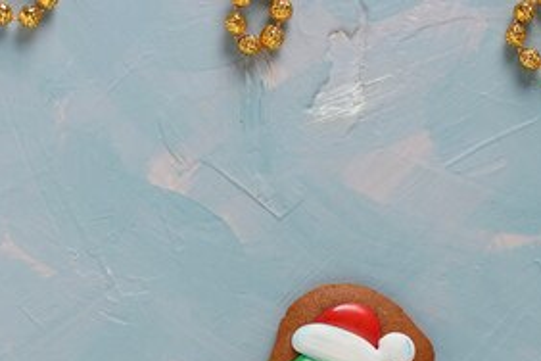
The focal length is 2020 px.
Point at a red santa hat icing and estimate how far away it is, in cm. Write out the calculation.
Position in the image: (353, 342)
Edge pixels: (296, 331), (413, 358)
Apparent size = √((413 - 296)² + (358 - 331)²) = 120 px
Real size ≈ 3.9 cm
Distance = focal length × real size / apparent size = 2020 × 3.9 / 120 = 65.7 cm
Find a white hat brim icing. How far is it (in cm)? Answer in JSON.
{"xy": [340, 350], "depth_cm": 66.0}
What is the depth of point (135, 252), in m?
0.68
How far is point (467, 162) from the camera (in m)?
0.68
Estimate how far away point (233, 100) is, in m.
0.68
